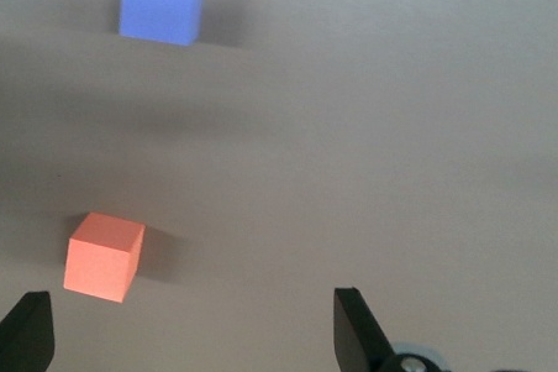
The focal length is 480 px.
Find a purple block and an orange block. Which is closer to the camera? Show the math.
Purple block: at (161, 1), depth ≈ 39.4 cm
Orange block: at (103, 255), depth ≈ 47.2 cm
Compare the depths: 39.4 < 47.2
Answer: purple block
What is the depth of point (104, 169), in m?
0.510
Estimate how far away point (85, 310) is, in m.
0.568
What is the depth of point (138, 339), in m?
0.573
